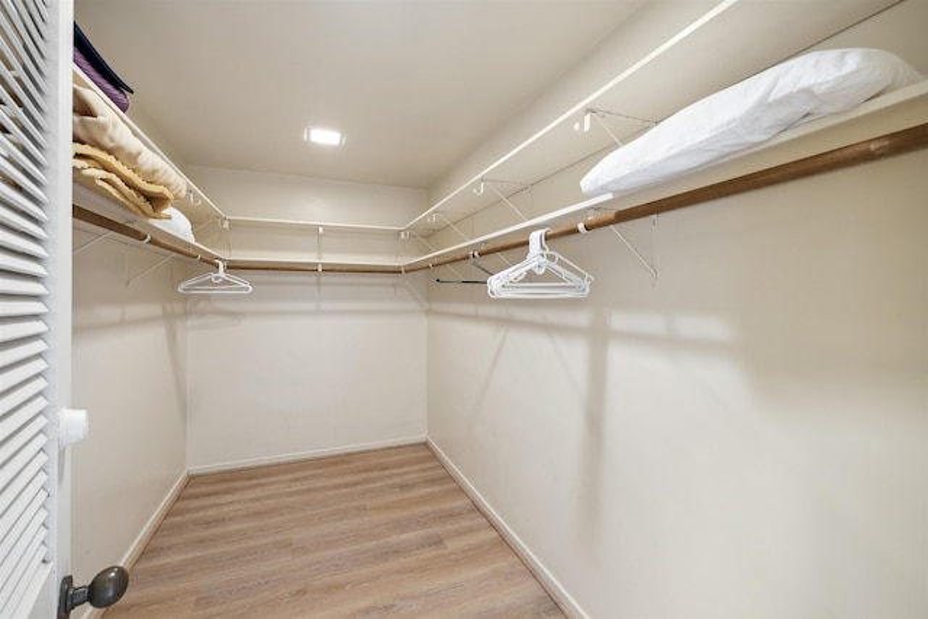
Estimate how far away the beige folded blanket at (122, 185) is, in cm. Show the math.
Opposite edges: (72, 156), (168, 209)
Real span: about 31.0 cm
Span in pixels = sqrt((168 - 72)^2 + (209 - 156)^2) = 110 px
Focal length: about 370 px
Distance from the camera = focal length * real span / span in pixels = 370 * 31.0 / 110 = 104.3 cm
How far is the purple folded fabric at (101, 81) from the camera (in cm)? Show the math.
Opposite edges: (73, 53), (128, 108)
Real span: about 23.0 cm
Span in pixels = sqrt((128 - 73)^2 + (108 - 53)^2) = 78 px
Distance from the camera = focal length * real span / span in pixels = 370 * 23.0 / 78 = 109.1 cm
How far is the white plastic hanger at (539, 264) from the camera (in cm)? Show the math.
Opposite edges: (487, 279), (593, 278)
Real span: about 39.2 cm
Span in pixels = sqrt((593 - 487)^2 + (279 - 278)^2) = 106 px
Distance from the camera = focal length * real span / span in pixels = 370 * 39.2 / 106 = 136.8 cm
